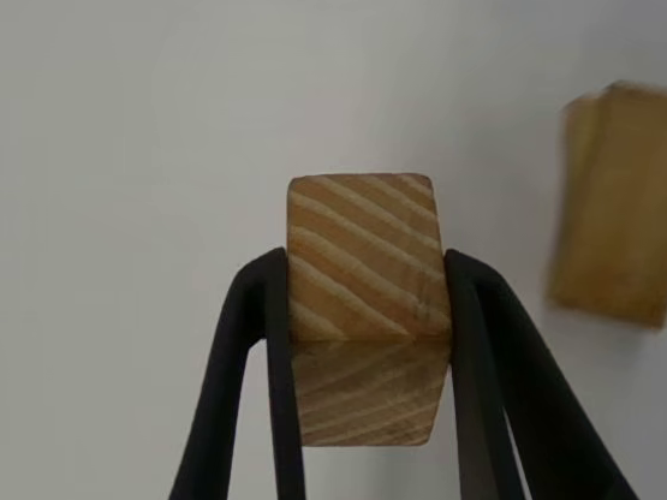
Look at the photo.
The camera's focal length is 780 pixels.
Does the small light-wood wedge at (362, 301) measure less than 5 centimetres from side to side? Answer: yes
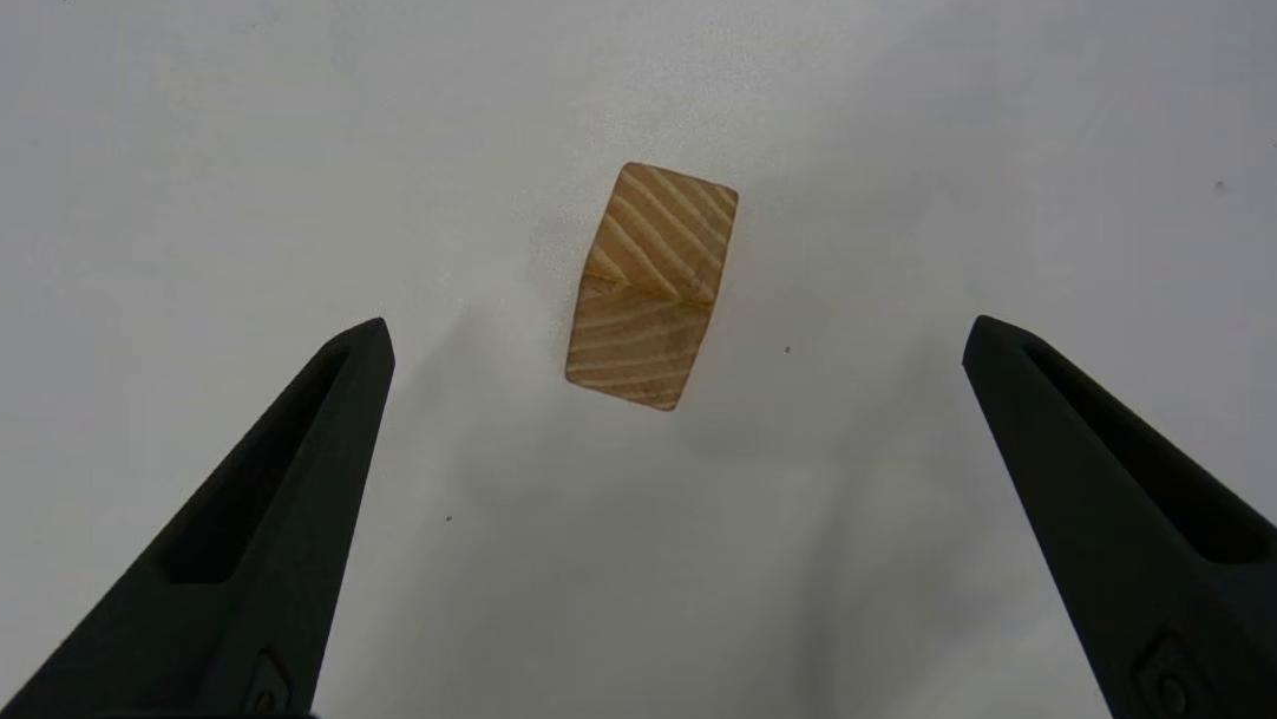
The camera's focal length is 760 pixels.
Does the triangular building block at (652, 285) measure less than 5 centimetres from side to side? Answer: yes
